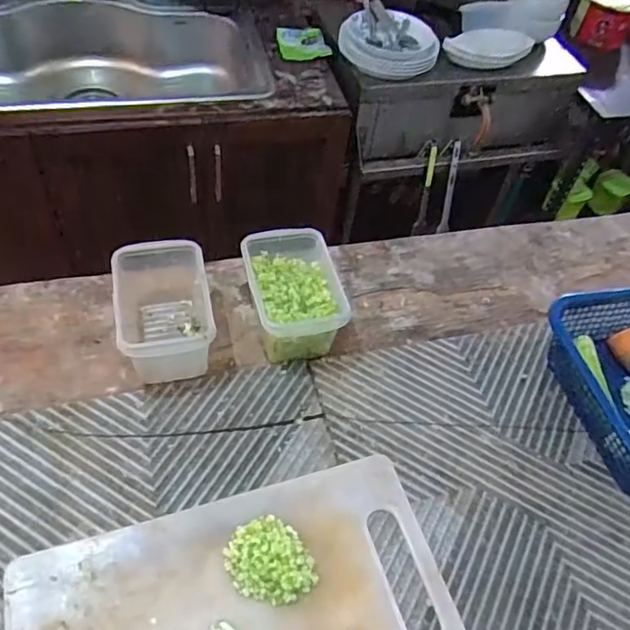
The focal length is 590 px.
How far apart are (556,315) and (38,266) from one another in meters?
1.13

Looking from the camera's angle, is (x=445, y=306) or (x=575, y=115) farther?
(x=575, y=115)

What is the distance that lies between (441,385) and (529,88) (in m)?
1.02

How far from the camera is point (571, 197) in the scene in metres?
1.57

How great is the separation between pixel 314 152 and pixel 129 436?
82.1 centimetres

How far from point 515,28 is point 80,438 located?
1.29 metres

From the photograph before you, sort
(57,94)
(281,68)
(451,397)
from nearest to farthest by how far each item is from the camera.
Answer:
(451,397) < (281,68) < (57,94)

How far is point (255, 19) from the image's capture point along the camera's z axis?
1.44 meters

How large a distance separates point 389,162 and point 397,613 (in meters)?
1.11

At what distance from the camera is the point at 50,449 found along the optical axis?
633mm

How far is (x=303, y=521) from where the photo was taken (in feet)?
1.98

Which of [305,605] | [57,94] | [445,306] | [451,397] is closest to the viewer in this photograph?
[305,605]

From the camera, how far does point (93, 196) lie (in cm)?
128.8

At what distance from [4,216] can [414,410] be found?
1022mm

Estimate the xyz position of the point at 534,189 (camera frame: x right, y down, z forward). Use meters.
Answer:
(0.588, -0.335, 1.567)

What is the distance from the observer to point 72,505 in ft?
1.96

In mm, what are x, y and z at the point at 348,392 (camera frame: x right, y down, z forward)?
(41, 93, 708)

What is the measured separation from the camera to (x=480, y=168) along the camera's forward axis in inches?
64.38

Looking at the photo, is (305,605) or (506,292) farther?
(506,292)

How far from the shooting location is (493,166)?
1.61 m

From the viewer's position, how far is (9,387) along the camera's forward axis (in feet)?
2.23

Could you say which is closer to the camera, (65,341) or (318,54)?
(65,341)

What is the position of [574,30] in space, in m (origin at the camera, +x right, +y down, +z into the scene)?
(0.676, -0.739, 1.524)
